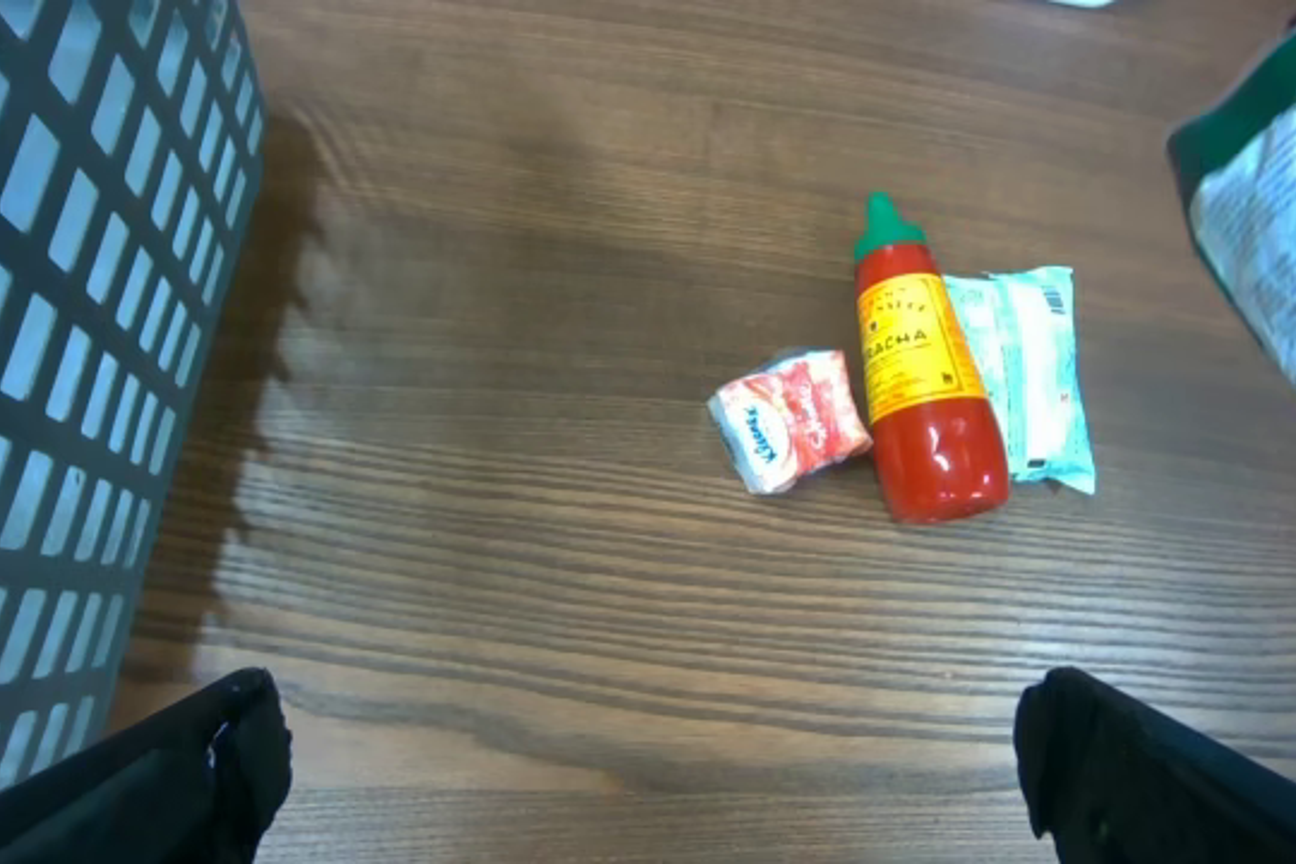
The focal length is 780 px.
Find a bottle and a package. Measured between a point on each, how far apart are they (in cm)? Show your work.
Bottle: pixel (942, 464), depth ≈ 35.9 cm
Package: pixel (788, 418), depth ≈ 37.6 cm
Offset in the image plane ≈ 7.1 cm
Depth offset = 37.6 - 35.9 = 1.7 cm
Total distance = √(offset in the image plane² + depth offset²) = √(7.1² + 1.7²) = 7.3 cm
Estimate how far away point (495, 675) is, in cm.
35.2
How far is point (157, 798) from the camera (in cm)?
7.3
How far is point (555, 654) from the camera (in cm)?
35.9
